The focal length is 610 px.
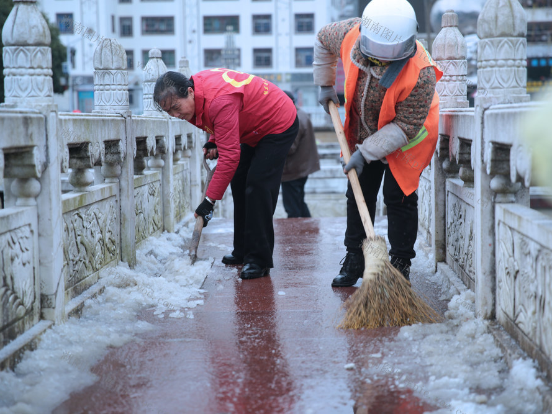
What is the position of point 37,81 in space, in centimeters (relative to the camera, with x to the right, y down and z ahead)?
(-119, -63, 308)

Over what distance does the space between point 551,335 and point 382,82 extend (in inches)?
69.7

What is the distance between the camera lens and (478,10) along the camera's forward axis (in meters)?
25.5

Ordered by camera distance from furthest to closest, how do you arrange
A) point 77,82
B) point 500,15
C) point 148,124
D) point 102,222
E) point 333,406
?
1. point 77,82
2. point 148,124
3. point 102,222
4. point 500,15
5. point 333,406

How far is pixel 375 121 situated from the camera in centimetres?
384

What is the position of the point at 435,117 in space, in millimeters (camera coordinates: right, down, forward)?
(993, -560, 3802)

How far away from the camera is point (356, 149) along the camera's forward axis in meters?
4.07

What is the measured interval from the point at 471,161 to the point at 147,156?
10.1 feet

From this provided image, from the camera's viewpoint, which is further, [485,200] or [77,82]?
[77,82]

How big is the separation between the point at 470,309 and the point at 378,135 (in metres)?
1.11

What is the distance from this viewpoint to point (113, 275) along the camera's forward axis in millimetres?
4138

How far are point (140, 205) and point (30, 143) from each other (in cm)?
234

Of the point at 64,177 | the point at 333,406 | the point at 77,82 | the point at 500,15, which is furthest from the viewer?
the point at 77,82

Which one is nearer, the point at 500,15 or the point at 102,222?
the point at 500,15

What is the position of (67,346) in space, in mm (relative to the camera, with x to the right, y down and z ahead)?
(-977, 653, 2902)

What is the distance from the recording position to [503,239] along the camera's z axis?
2813 mm

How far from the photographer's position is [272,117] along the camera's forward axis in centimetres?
435

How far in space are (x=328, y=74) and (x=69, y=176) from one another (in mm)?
1825

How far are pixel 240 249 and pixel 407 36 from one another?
86.7 inches

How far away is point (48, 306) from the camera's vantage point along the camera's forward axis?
3.05m

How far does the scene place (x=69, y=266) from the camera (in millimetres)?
3442

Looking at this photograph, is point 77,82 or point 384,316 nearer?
point 384,316

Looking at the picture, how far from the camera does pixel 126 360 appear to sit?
2.81 metres
